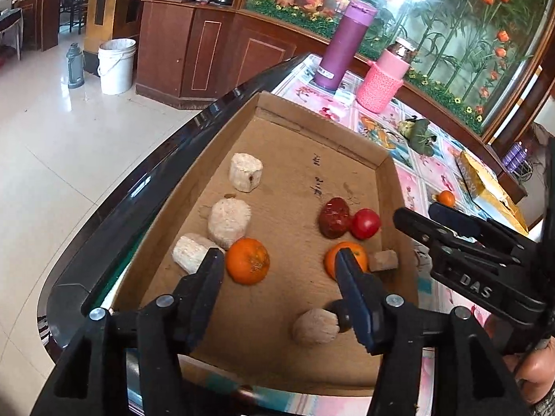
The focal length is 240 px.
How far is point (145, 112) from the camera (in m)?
1.379
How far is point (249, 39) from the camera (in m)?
1.232
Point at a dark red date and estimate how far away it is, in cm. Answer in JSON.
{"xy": [333, 217], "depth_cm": 21.2}
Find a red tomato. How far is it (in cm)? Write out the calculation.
Position in the image: (365, 224)
Edges: (353, 236), (376, 212)
Span in pixels = √((376 − 353)² + (236 − 212)²) = 33 px
Actual span ≈ 3.3 cm
Depth = focal length × actual span / span in pixels = 240 × 3.3 / 33 = 24.0 cm
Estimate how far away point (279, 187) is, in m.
0.247
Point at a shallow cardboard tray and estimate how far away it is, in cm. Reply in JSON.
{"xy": [304, 128], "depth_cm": 32.7}
